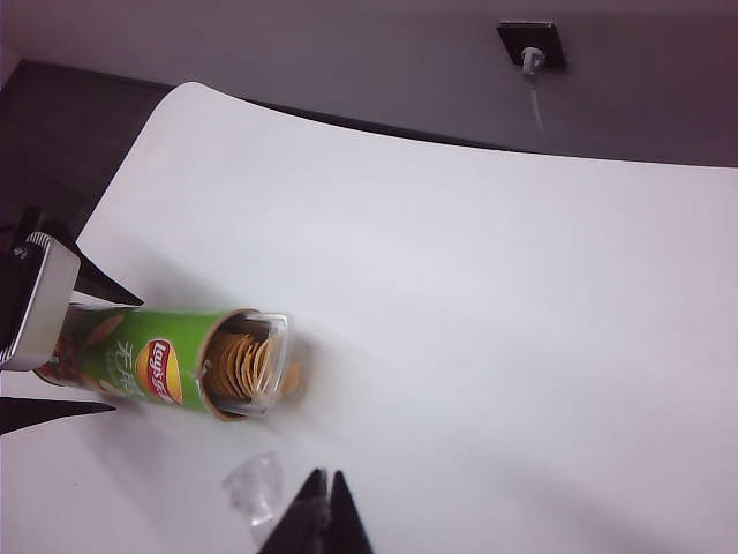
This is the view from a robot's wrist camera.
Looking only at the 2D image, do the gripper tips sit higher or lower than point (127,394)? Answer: The gripper tips are lower in the 2D image.
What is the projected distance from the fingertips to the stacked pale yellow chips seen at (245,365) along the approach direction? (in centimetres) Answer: Around 17.6 centimetres forward.
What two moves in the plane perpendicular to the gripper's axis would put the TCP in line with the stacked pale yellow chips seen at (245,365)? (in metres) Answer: It's 0.073 metres left and 0.128 metres down.
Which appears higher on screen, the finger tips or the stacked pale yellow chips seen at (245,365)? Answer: The stacked pale yellow chips seen at (245,365) is higher in the frame.
